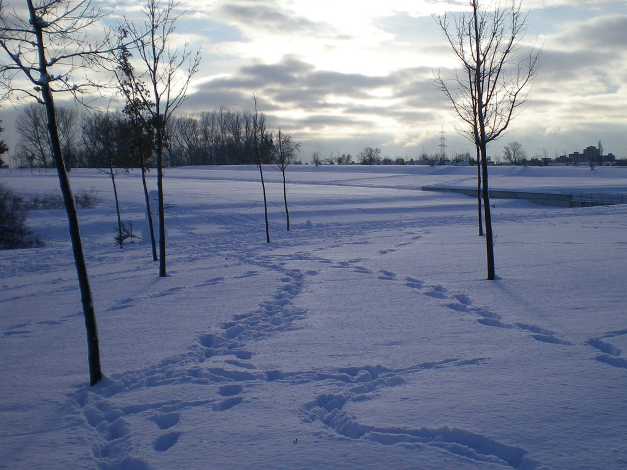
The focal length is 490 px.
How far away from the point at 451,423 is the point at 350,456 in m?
1.06

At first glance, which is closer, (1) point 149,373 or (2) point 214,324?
(1) point 149,373

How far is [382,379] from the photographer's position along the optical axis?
5.77 m

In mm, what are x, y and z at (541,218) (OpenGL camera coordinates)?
(13079, 926, -27150)

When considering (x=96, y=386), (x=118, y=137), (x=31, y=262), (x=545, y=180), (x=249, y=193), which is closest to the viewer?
(x=96, y=386)

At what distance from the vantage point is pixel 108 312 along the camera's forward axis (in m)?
10.4

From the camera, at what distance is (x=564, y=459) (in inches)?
148

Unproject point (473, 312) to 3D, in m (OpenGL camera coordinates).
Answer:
(2.89, -1.40, -8.57)

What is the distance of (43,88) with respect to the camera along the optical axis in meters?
5.84

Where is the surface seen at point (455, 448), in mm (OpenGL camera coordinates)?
(1225, -1844, -4082)

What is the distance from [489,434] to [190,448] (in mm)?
2698

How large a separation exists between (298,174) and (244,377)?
229ft

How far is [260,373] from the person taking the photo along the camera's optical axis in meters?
6.21

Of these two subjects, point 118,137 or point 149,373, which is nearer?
point 149,373

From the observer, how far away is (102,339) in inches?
329

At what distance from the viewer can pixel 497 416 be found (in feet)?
14.9

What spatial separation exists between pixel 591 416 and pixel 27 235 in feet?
91.7

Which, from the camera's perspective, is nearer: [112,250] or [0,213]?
[112,250]

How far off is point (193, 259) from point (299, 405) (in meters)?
13.9

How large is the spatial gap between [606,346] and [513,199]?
39.3 metres

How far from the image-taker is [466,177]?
2694 inches

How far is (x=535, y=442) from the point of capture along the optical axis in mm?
4040

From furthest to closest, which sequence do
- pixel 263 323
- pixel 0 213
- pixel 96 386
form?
pixel 0 213
pixel 263 323
pixel 96 386
